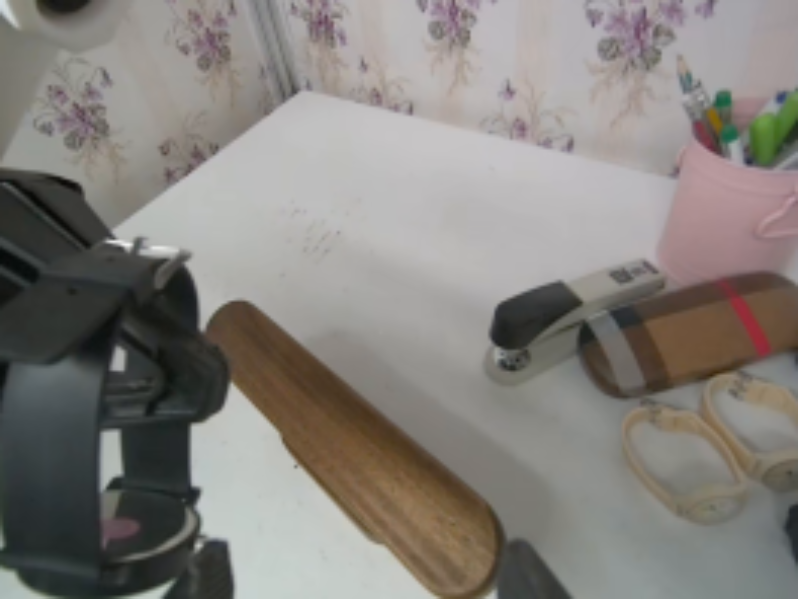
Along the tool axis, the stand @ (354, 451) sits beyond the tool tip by 15.0 cm.
